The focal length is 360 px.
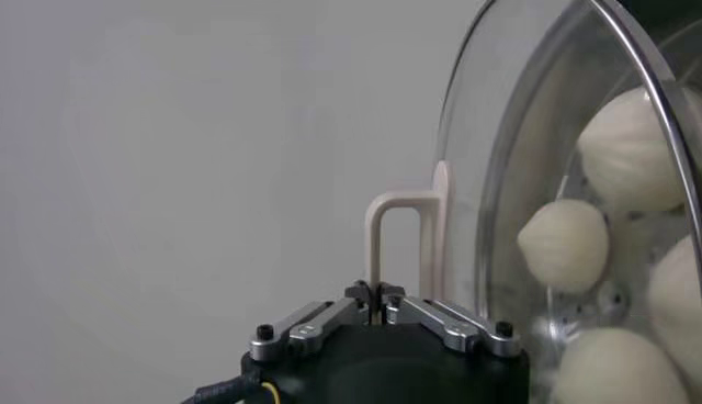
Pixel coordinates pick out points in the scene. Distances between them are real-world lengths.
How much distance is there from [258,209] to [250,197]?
0.023m

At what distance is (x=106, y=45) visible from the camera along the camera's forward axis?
1.829 feet

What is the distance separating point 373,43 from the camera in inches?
21.19

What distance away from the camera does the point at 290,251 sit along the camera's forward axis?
1.879 feet

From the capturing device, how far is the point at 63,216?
1.921 feet

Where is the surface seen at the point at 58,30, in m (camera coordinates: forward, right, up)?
(0.558, -0.462, 0.273)

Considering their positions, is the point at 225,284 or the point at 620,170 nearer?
the point at 620,170

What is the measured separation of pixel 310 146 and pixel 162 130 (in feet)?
0.782

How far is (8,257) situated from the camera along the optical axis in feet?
1.946

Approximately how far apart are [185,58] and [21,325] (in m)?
0.526

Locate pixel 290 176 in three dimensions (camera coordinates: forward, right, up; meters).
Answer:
(0.561, -0.100, 0.045)

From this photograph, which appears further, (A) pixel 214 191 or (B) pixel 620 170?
(A) pixel 214 191

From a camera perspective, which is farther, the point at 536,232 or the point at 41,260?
the point at 41,260

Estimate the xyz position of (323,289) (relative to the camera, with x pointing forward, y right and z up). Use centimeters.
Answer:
(57.6, -5.0, -13.4)

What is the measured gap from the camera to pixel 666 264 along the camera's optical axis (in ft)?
0.520

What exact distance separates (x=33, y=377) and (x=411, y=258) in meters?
0.672

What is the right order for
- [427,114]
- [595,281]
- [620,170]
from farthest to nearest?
[427,114] → [595,281] → [620,170]

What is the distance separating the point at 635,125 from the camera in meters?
0.202

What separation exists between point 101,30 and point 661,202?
2.376ft

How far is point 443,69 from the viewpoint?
54.5 centimetres

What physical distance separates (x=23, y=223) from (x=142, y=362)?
0.301 m

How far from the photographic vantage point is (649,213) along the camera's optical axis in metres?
0.235

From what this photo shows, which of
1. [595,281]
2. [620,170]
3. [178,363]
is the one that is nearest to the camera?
[620,170]
